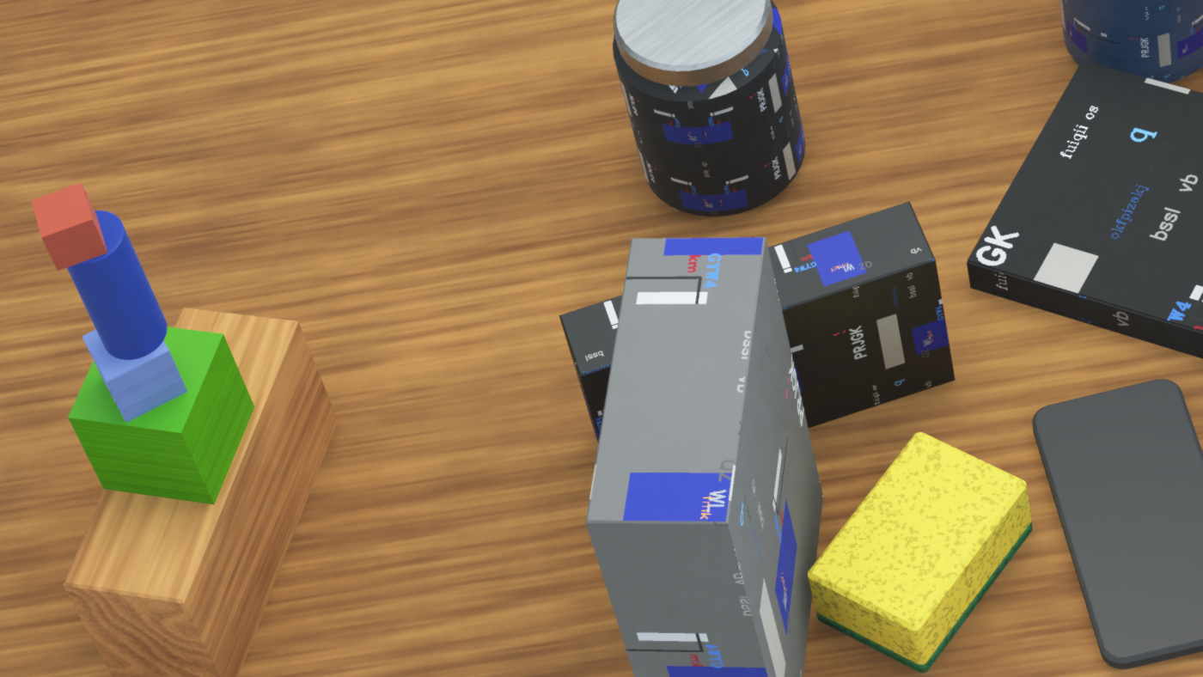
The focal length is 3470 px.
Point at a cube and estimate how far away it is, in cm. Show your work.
Pixel: (69, 226)
Opposite edges: (56, 192), (81, 261)
Apparent size = sqrt((81 - 56)^2 + (261 - 192)^2) = 73 px
Real size ≈ 3.1 cm
Depth = focal length * real size / apparent size = 3470 * 3.1 / 73 = 147.4 cm
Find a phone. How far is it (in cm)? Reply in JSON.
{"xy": [1131, 515], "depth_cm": 156.6}
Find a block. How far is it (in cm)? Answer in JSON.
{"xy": [174, 431], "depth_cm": 152.7}
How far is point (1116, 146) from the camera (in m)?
1.682
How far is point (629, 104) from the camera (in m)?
1.687
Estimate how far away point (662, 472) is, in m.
1.396
